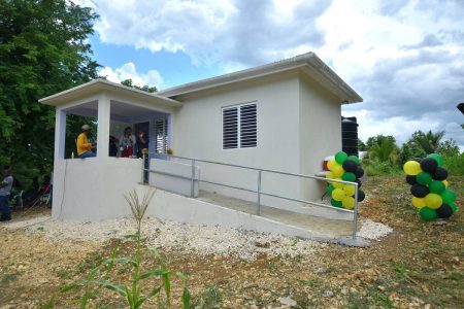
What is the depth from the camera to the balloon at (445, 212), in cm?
732.8
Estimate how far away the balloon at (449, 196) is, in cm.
727.3
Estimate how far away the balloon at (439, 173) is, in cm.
719.1
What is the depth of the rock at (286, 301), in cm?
400.8
